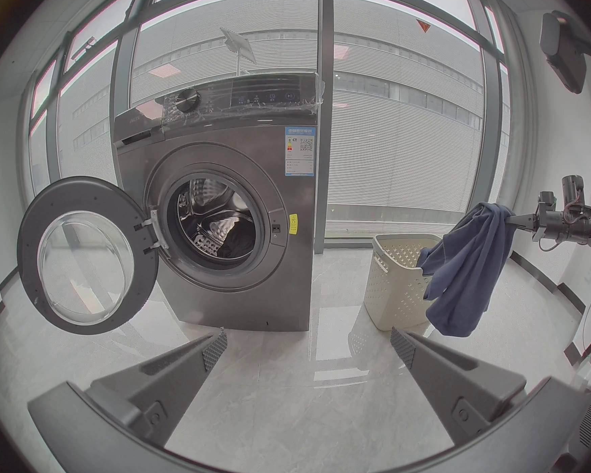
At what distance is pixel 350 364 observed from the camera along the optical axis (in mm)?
529

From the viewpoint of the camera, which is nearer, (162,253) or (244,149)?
(244,149)

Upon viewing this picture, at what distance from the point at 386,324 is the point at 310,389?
39.4 centimetres

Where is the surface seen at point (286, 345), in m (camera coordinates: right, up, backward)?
(-0.040, -0.429, -0.617)

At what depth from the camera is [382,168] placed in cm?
112.7

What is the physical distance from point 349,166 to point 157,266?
3.901ft

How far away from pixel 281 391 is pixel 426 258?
648 millimetres

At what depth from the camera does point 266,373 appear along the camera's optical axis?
1.676ft

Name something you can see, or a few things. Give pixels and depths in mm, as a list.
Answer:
- drum (217, 221): 719 mm

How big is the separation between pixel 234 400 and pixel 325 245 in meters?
1.073

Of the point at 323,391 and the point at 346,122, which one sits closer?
the point at 323,391

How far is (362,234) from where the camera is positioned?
1351 millimetres

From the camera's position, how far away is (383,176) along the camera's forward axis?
3.782ft

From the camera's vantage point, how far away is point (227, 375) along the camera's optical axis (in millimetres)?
495

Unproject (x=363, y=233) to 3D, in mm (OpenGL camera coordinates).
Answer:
(540, 25, -1349)

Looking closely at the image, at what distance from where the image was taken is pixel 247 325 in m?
0.648

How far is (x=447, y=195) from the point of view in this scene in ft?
3.933

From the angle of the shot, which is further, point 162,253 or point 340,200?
point 340,200
